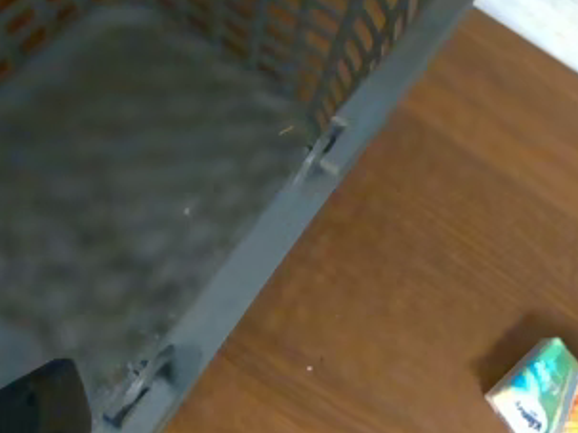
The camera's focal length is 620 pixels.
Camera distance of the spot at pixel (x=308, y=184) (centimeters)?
23.6 cm

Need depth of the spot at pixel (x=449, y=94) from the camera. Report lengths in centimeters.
57.1 cm

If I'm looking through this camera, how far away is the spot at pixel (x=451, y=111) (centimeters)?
56.5 cm

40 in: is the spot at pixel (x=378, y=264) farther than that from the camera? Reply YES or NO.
NO

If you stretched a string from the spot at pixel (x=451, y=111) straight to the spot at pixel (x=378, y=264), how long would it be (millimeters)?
166 mm

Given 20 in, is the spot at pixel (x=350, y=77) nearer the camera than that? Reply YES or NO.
YES

